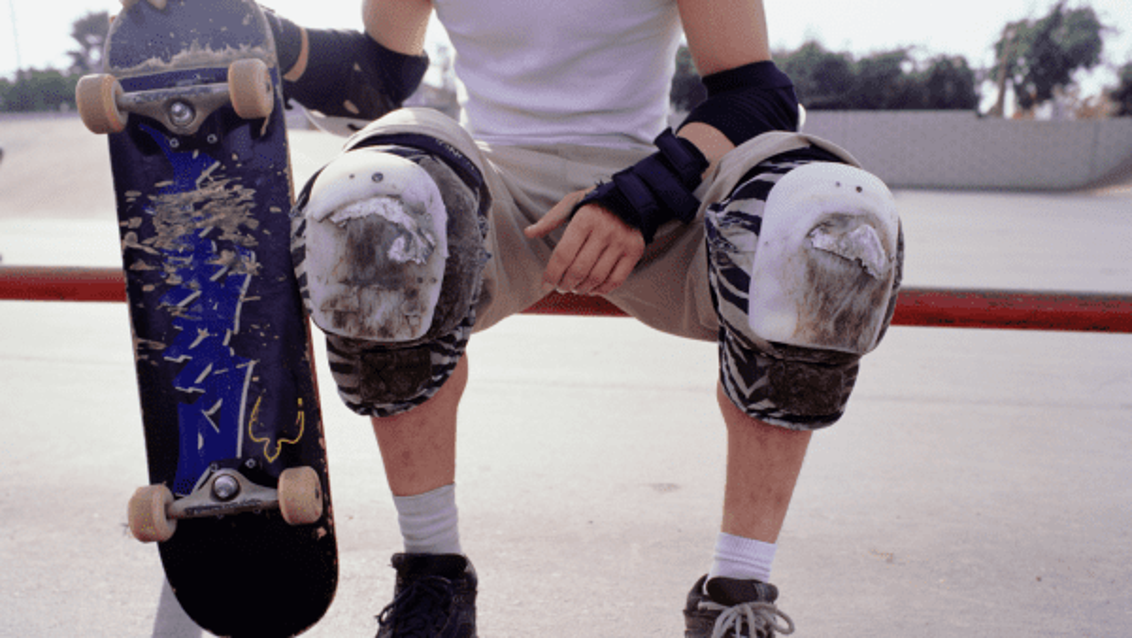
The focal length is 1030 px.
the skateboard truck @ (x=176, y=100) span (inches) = 8.6
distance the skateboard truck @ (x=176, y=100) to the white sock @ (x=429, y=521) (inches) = 22.1
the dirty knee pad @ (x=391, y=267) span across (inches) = 6.7
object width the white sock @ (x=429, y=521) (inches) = 2.6
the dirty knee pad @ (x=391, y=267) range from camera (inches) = 35.6
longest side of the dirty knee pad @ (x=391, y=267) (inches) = 9.8
